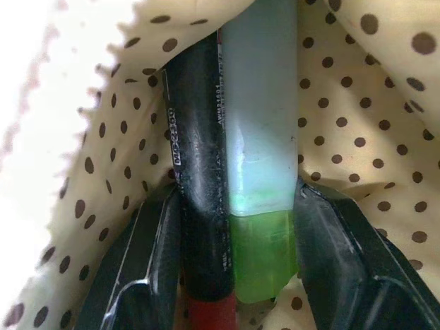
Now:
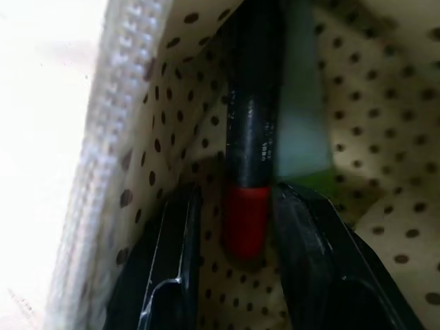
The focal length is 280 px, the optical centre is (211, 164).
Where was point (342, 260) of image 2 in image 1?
on the gripper
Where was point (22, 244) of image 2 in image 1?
out of view
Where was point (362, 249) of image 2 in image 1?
on the gripper
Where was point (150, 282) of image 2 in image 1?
on the gripper
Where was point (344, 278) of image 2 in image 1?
on the gripper
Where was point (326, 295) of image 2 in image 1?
on the gripper
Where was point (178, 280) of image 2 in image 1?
on the gripper
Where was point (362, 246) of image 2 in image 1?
on the gripper
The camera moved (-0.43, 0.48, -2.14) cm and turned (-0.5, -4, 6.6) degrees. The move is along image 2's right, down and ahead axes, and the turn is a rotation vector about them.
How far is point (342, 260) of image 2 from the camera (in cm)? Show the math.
Match in image 1: it moves with the camera, so can't triangulate
Depth ≈ 6.0 cm
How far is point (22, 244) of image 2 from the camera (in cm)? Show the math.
Match in image 1: out of view, so can't triangulate
Depth ≈ 11.4 cm
